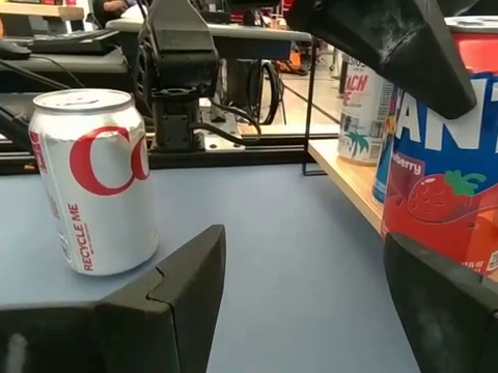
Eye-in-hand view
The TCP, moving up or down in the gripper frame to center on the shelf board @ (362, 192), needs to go 5.0 cm down.
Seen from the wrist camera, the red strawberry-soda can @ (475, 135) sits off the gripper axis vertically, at 2.9 cm up.
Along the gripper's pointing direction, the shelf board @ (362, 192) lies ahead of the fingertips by 17.5 cm.
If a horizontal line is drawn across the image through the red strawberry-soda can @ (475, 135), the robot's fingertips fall below it.
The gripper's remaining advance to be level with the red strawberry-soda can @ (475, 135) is 3.6 cm.
